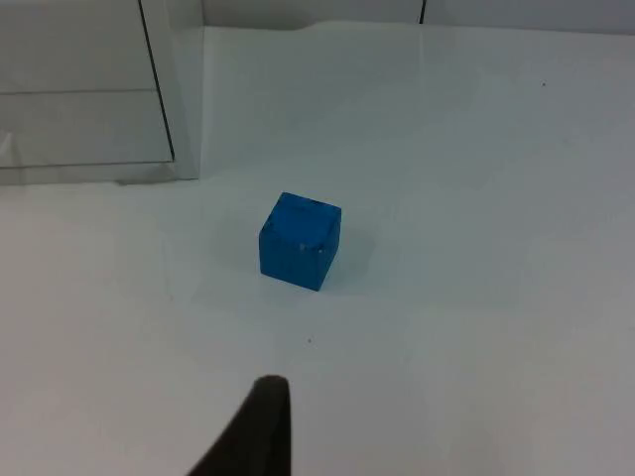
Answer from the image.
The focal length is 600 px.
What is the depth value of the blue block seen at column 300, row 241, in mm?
443 mm or so.
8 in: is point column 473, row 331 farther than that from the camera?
yes
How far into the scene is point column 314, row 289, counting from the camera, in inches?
Looks like 18.7 in.
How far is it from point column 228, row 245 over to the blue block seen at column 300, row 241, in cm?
About 8.7 cm.
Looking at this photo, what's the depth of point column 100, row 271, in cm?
That's 48.3 cm.
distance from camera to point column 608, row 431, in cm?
40.5 cm.
